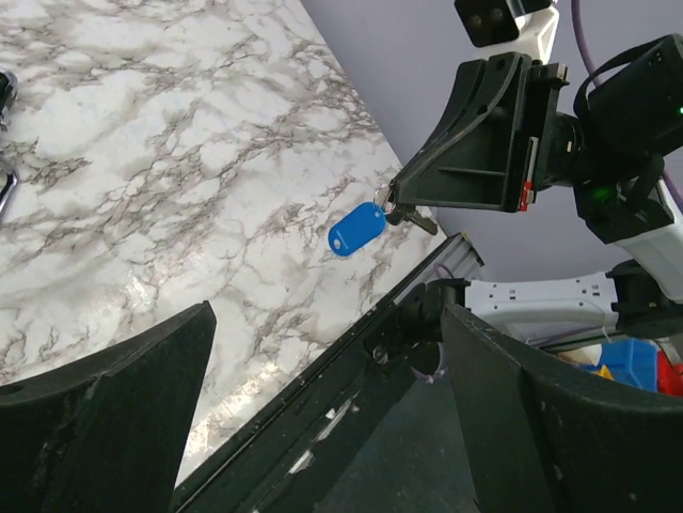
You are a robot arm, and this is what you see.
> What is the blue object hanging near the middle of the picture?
It is a blue plastic key tag.
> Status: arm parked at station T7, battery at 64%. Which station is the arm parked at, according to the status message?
The arm is parked at station T7.
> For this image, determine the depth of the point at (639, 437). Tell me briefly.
0.050 metres from the camera.
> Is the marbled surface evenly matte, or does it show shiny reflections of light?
It shows some shiny reflections.
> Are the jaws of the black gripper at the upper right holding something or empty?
They are holding something at their tip.
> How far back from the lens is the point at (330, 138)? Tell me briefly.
0.789 metres from the camera.
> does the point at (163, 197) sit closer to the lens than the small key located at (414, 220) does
No
